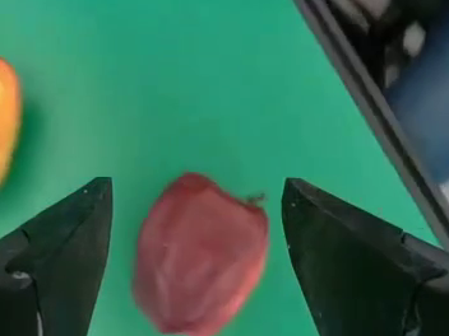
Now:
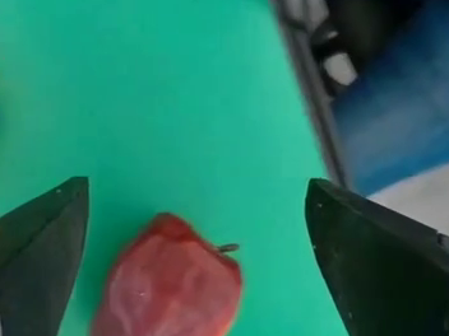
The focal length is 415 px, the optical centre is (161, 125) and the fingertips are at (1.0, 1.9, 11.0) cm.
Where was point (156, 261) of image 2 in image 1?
[179, 215]
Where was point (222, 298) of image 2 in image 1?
[248, 242]
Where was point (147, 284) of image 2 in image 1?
[173, 236]
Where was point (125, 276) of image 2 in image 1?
[153, 233]
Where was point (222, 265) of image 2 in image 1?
[245, 212]
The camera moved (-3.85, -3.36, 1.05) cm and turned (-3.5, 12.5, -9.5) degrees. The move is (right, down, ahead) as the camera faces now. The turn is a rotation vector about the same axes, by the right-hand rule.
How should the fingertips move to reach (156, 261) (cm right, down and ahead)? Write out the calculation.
Same point in image 1: (179, 215)
Lens distortion: small
Without the rotation = (179, 215) rotated by (3.5, -12.5, 9.5) degrees = (75, 184)
Shift in x = 75 − 156 = -81 px
Pixels from centre = 75 − 161 = -86 px
Depth = (focal length × move right − pixels from centre × move ahead) / shift = (415 × (-3.85) − (-86) × 1.05) / (-81) = (-1597.75 − (-90.3)) / (-81) = -1507.45 / (-81) = 18.6 cm
Right of the camera = (x − centre x) × depth / focal length = (156 − 161) × 18.6 / 415 = -0.2 cm
Down from the camera = (y − centre y) × depth / focal length = (261 − 125) × 18.6 / 415 = 6.1 cm
Offset = (right, down, depth) − fingertips = (-0.2, 6.1, 18.6) − (1.0, 1.9, 11.0) = (-1.2, 4.2, 7.6) cm
Between the fingers? no
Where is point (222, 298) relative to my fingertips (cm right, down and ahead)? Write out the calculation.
Same point in image 1: (248, 242)
Lens distortion: small
Without the rotation = (248, 242) rotated by (3.5, -12.5, 9.5) degrees = (138, 218)
Shift in x = 138 − 222 = -84 px
Pixels from centre = 138 − 161 = -23 px
Depth = (focal length × move right − pixels from centre × move ahead) / shift = (415 × (-3.85) − (-23) × 1.05) / (-84) = (-1597.75 − (-24.15)) / (-84) = -1573.6 / (-84) = 18.7 cm
Right of the camera = (x − centre x) × depth / focal length = (222 − 161) × 18.7 / 415 = 2.7 cm
Down from the camera = (y − centre y) × depth / focal length = (298 − 125) × 18.7 / 415 = 7.8 cm
Offset = (right, down, depth) − fingertips = (2.7, 7.8, 18.7) − (1.0, 1.9, 11.0) = (1.7, 5.9, 7.7) cm
Between the fingers? no
